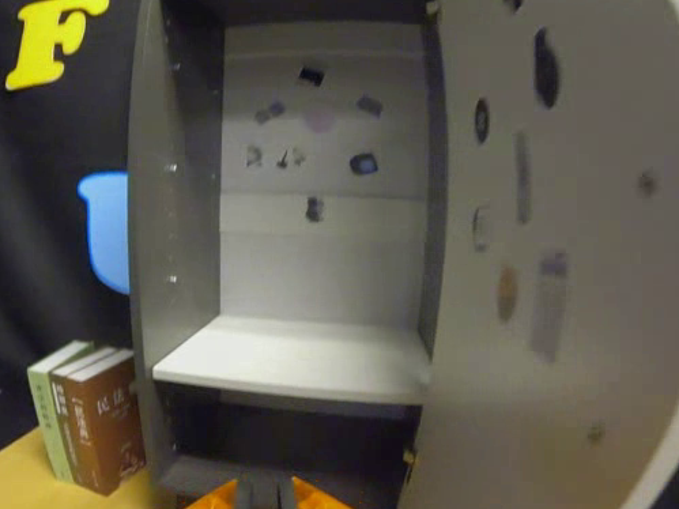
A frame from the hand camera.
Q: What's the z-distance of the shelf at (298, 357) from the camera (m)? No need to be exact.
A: 0.57 meters or so.
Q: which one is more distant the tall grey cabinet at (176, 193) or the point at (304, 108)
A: The farther one is the point at (304, 108).
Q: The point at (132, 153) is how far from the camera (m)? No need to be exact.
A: That's 0.45 meters.
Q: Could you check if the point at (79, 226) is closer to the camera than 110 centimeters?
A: yep
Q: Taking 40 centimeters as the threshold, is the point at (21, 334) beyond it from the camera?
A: yep
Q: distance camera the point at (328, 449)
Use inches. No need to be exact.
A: 24 inches from the camera.
